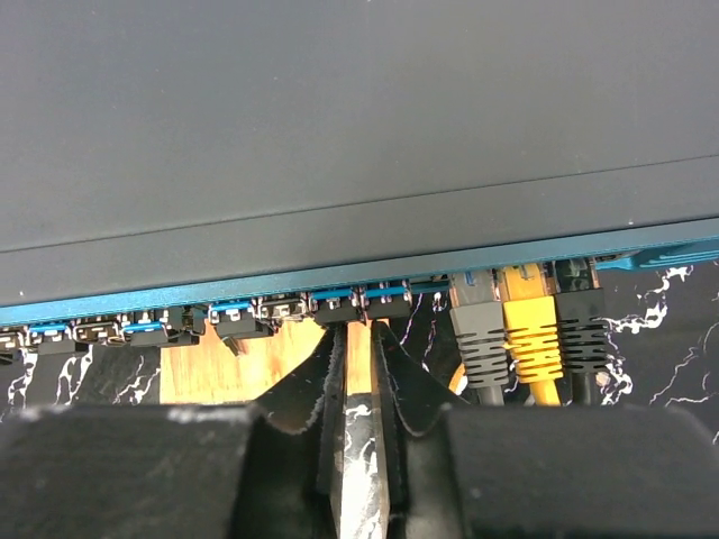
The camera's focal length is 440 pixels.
Along the camera's viewing axis, pixel <481, 389> is 122 mm out.
Pixel <487, 371> is at a depth of 120 mm.
Depth-wise, of pixel <499, 478> and pixel <494, 98>, the nearer is pixel <499, 478>.
Seen from the camera, pixel <128, 72> lies at a depth of 131 mm.
